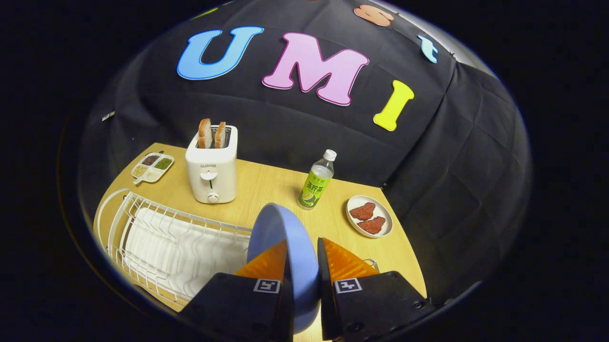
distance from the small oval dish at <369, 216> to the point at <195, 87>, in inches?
About 30.8in apart.
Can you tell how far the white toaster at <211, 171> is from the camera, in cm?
About 26.4cm.
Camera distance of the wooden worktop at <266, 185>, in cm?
I'd say 46.8cm.
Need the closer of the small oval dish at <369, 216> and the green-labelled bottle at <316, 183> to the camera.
The green-labelled bottle.
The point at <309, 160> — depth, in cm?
It's roughly 64.9cm from the lens.
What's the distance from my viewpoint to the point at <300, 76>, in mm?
I'd estimate 403mm.
